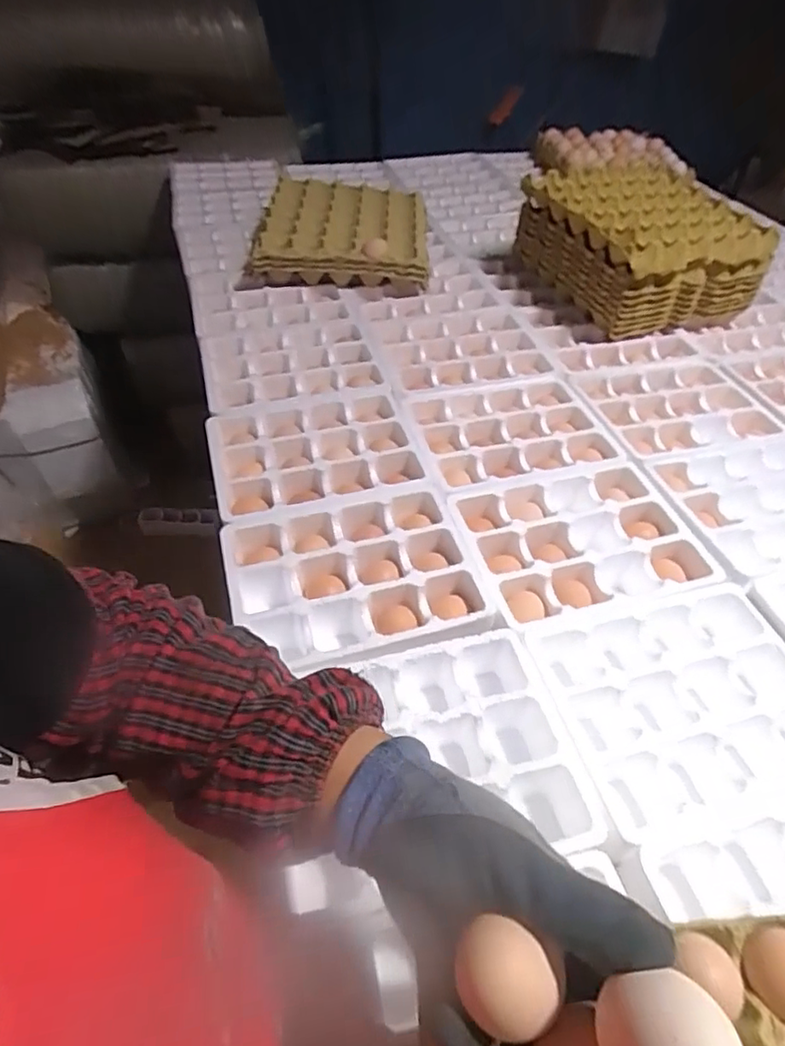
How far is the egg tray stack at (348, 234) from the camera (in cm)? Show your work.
Opposite edges: (248, 250), (430, 261)
True span ≈ 32.1 cm
Span in pixels = √((430 - 248)² + (261 - 250)²) = 182 px
Focal length ≈ 580 px
Distance = focal length · true span / span in pixels = 580 · 32.1 / 182 = 102.3 cm
